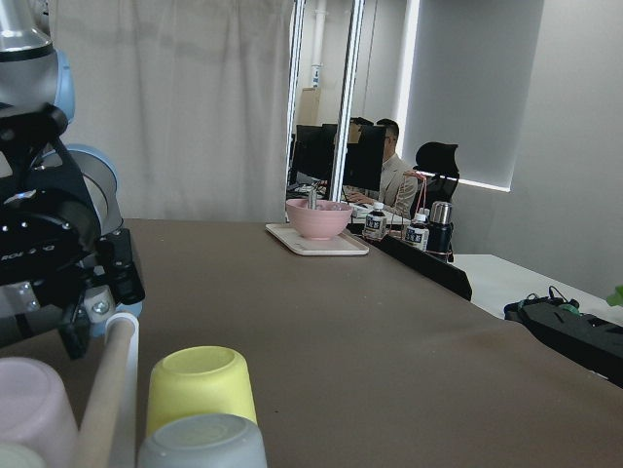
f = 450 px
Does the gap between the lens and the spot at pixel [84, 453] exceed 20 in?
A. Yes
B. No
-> B
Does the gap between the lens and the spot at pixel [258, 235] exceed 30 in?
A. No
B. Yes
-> B
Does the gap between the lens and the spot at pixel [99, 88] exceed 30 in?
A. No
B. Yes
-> B
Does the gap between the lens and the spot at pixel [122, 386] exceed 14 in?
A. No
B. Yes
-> A
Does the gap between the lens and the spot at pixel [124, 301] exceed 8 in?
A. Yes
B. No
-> A
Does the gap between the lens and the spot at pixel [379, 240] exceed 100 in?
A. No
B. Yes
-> A
